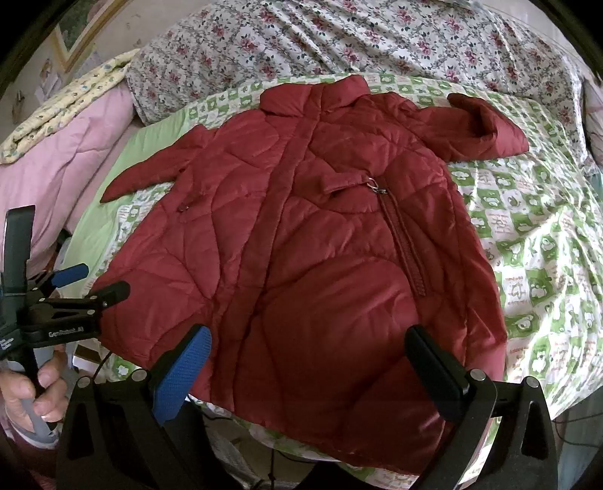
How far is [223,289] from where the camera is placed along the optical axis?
253mm

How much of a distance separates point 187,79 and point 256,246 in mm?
691

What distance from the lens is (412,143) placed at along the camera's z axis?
281mm

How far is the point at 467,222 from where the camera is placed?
175 mm

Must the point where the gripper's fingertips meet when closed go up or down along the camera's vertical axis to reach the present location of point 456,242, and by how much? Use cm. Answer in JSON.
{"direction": "up", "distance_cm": 5.0}

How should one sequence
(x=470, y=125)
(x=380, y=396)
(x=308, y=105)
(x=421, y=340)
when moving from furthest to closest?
1. (x=308, y=105)
2. (x=470, y=125)
3. (x=380, y=396)
4. (x=421, y=340)

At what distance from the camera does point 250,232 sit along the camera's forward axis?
0.913 ft

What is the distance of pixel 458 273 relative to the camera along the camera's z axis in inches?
6.15

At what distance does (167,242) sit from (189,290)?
3.94 inches

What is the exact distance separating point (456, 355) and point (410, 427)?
0.185 feet

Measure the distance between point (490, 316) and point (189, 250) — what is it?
1.098 ft

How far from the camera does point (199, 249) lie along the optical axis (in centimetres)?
28.2

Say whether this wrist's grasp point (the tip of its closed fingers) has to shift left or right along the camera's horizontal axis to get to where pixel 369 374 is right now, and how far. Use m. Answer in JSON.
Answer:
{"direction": "right", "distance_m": 0.040}

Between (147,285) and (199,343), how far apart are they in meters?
0.22

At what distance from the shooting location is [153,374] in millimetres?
63

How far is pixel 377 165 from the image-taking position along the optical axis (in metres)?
0.27

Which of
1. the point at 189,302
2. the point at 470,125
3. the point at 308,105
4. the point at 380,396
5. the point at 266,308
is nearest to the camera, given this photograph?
the point at 380,396

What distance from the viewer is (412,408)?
105 millimetres

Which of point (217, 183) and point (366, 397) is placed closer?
point (366, 397)

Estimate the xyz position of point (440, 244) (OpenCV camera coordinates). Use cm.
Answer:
(11.8, -1.2, 17.9)

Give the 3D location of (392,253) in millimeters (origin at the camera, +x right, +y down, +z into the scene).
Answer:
(77, -4, 197)

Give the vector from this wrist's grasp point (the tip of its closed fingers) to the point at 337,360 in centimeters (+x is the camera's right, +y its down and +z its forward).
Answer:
(2.0, 3.2, 1.6)

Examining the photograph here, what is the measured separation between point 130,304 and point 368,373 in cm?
28.2

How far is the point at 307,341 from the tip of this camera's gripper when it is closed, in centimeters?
4.0

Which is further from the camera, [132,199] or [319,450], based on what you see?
[132,199]

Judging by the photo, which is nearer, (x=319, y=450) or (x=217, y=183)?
(x=319, y=450)

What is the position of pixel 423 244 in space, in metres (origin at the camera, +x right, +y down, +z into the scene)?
(0.105, -0.012, 0.189)
